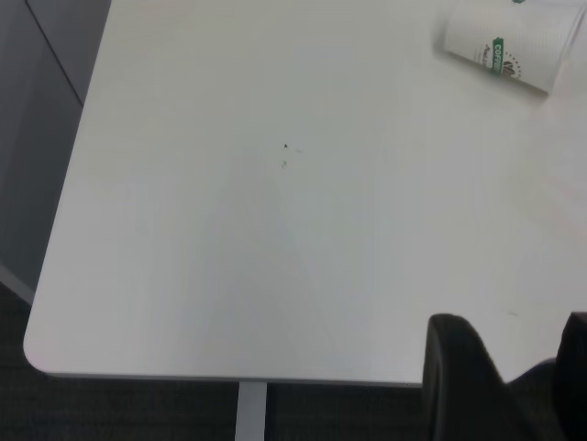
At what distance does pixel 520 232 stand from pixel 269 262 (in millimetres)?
237

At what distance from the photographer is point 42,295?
1.692 feet

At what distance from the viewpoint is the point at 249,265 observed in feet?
1.717

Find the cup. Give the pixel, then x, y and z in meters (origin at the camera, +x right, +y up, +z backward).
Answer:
(511, 46), at (0.203, 0.174, -0.545)

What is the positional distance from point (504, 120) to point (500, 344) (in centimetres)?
23.6

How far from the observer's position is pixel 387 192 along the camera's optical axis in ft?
1.811

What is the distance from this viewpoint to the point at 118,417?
1346 millimetres

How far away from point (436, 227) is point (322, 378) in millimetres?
179

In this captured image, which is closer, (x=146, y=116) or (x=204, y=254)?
(x=204, y=254)

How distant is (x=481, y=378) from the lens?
0.097 m

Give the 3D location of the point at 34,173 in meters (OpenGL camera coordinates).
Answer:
(-0.449, 0.092, -0.961)

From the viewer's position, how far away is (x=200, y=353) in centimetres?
48.9

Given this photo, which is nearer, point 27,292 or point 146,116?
point 146,116

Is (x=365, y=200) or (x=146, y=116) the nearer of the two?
(x=365, y=200)

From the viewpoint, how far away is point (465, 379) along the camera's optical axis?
0.096 metres

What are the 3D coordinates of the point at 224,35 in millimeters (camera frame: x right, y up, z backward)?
(-86, 219, -646)

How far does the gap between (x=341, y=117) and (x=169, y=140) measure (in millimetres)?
182

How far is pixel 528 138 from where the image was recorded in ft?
1.885
